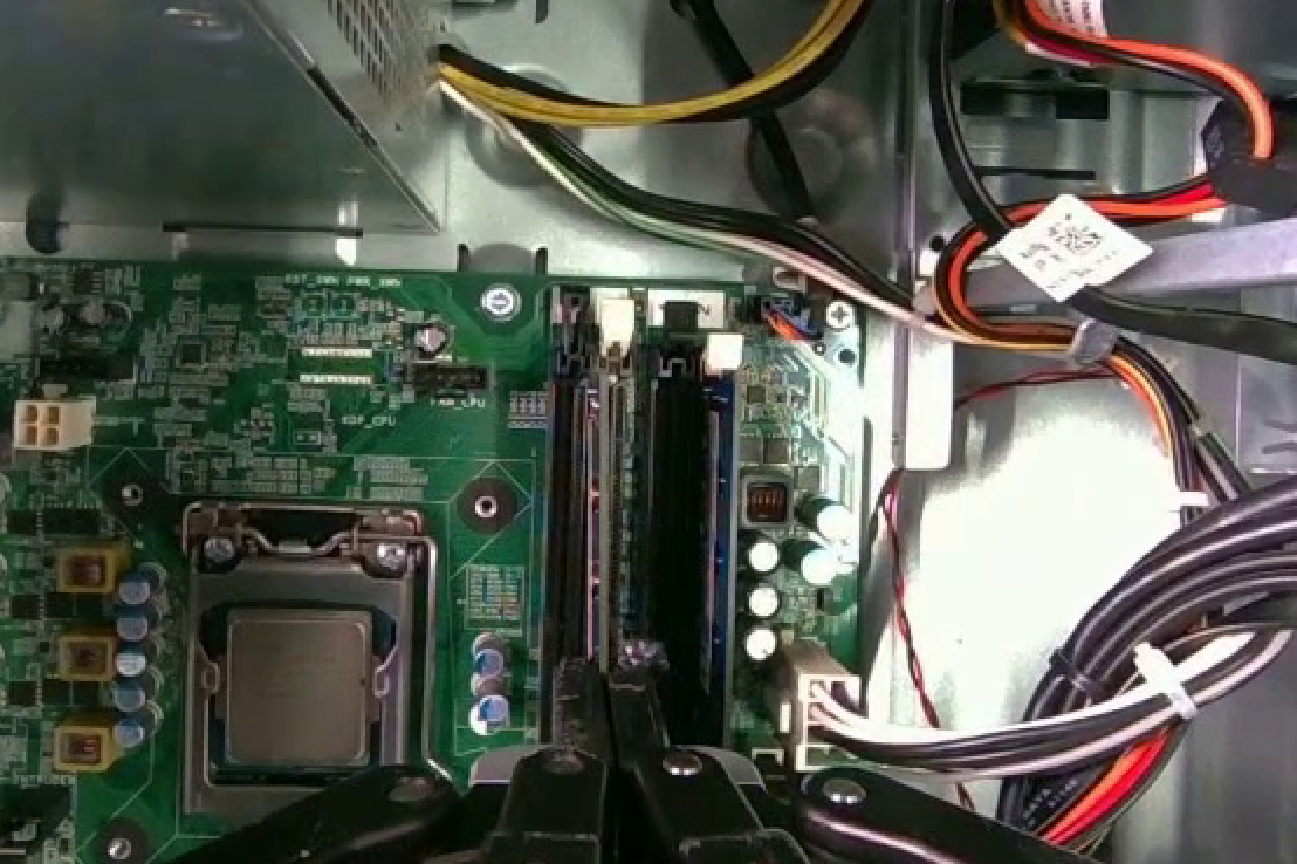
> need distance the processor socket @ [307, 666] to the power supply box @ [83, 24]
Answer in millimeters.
152 millimeters
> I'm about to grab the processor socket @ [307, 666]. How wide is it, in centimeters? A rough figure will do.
3 centimeters
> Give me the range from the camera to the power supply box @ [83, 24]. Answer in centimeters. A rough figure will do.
7 centimeters
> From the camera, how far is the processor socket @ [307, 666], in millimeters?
191 millimeters
